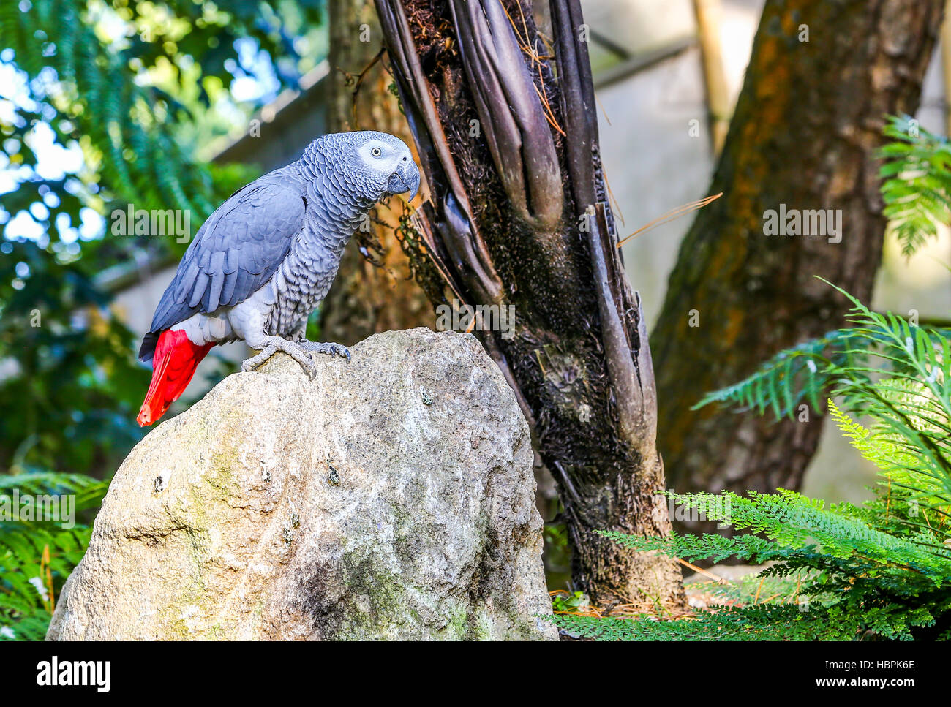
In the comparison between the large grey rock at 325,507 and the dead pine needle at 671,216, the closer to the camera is the large grey rock.
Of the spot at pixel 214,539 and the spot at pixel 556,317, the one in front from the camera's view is the spot at pixel 214,539.
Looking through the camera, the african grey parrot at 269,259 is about 826 millimetres away.
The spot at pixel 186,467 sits 701 millimetres from the camera.
